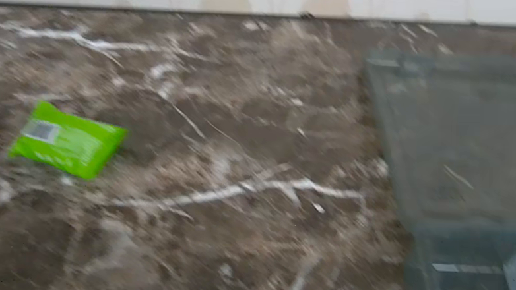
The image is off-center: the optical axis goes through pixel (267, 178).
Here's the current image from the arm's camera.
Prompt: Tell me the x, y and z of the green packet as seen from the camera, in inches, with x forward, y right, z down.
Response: [12.8, -5.8, -1.1]

